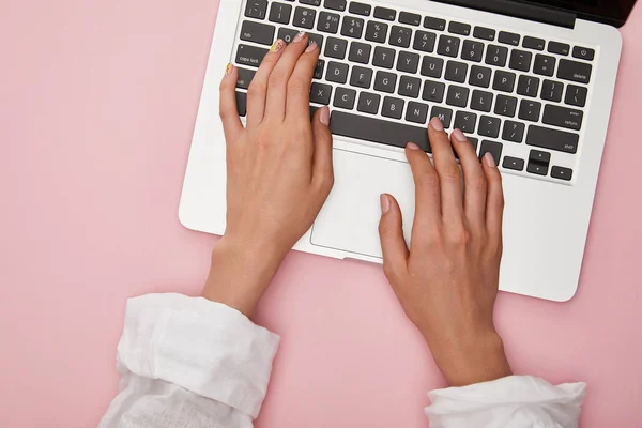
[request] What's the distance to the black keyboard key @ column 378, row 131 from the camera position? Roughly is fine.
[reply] ~75 cm
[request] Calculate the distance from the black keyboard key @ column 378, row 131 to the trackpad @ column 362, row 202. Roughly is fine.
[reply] ~6 cm
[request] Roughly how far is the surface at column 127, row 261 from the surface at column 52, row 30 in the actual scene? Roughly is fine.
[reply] ~21 cm
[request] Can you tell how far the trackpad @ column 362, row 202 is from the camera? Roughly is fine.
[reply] ~75 cm
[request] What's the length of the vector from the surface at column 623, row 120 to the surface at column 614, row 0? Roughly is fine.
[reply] ~10 cm
